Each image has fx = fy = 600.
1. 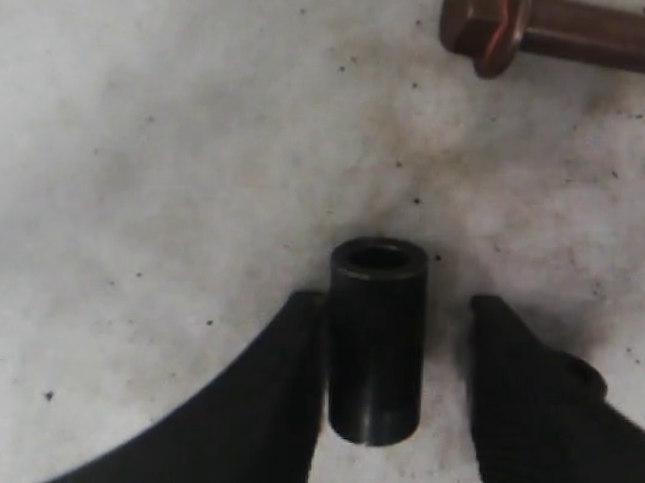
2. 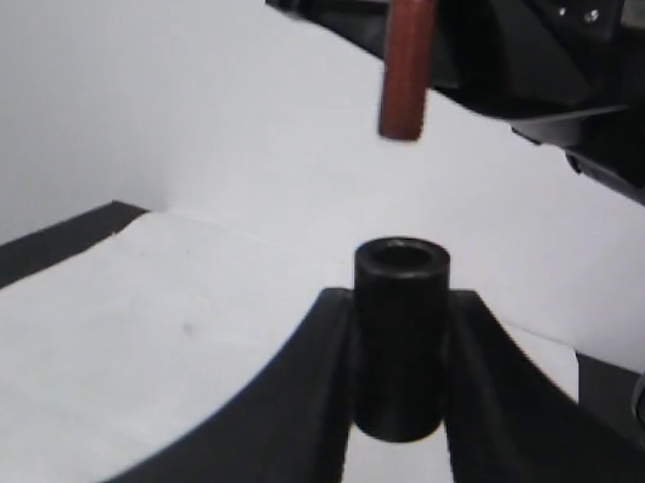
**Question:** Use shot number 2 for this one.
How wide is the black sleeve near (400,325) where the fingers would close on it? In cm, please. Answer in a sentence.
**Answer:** The span of the black sleeve near (400,325) from edge to edge is 1.5 cm.

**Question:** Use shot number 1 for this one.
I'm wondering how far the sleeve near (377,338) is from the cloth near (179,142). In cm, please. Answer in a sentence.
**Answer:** The real-world distance between the cloth near (179,142) and the sleeve near (377,338) is approximately 4.9 cm.

